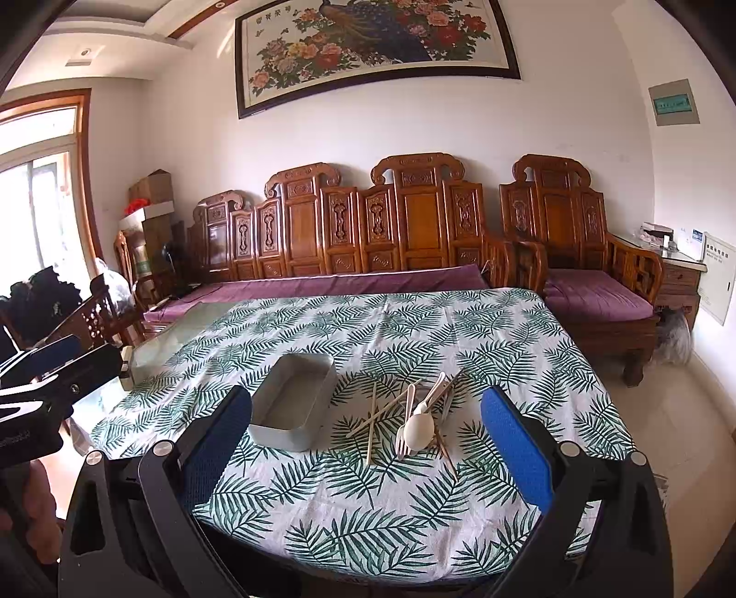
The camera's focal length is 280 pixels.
Prompt: How much larger is the depth of pixel (388, 269) than that of pixel (254, 529)? Measure in centimeters. Roughly is fine. Answer in JSON.
Response: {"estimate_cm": 131}

Prompt: Looking at this photo, what's the depth of pixel (437, 331)? Measure in centimeters. Roughly is fine. Answer in JSON.
Response: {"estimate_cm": 69}

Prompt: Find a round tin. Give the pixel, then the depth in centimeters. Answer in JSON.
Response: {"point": null, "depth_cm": null}

